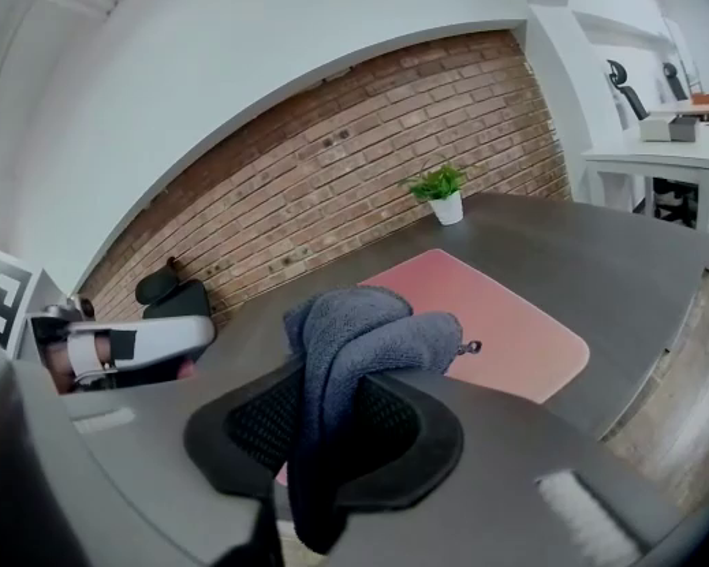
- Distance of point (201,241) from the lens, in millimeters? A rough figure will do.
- 800 millimetres.
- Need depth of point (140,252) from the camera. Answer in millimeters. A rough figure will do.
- 799 millimetres.
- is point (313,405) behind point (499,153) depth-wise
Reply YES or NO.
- NO.
